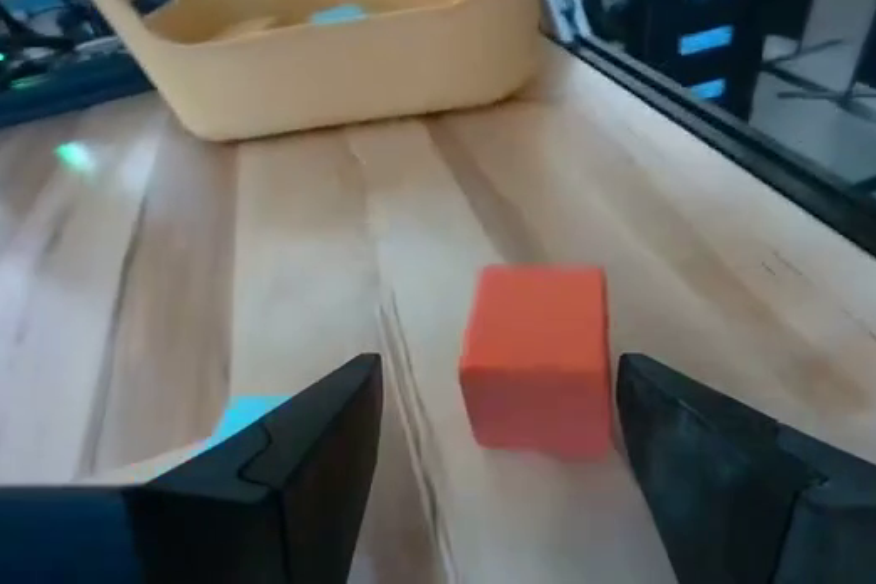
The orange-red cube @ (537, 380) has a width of 3 cm.
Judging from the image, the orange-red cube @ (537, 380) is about 4 cm long.
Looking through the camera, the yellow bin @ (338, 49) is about 23 cm away.
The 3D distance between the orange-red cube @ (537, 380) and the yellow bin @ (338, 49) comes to 19 cm.
